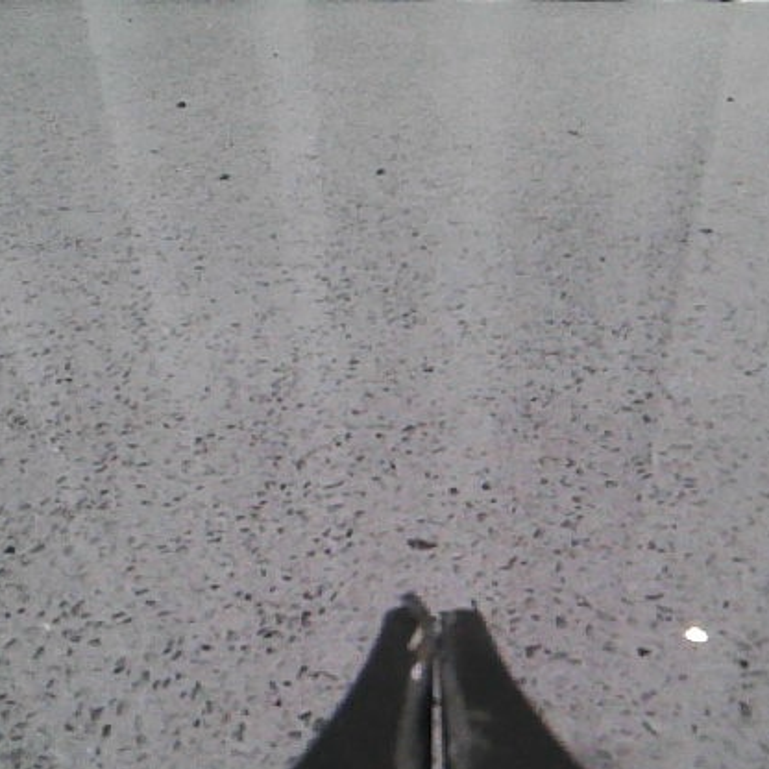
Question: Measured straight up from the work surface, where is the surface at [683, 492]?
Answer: 0 mm

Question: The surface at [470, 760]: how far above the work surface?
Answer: 66 mm

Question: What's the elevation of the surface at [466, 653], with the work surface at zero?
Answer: 59 mm

